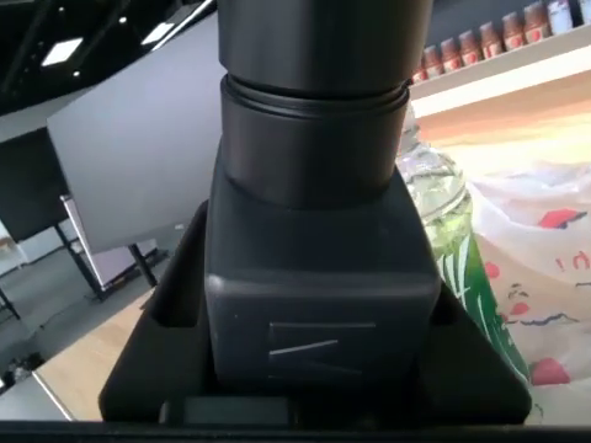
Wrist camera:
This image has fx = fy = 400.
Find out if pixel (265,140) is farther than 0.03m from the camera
yes

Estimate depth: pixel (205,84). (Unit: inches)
24.7in

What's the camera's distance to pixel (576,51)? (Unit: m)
0.350m

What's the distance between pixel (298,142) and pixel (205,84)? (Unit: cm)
61.5cm

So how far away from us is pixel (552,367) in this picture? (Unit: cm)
29.8cm

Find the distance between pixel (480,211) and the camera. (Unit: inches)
13.0in

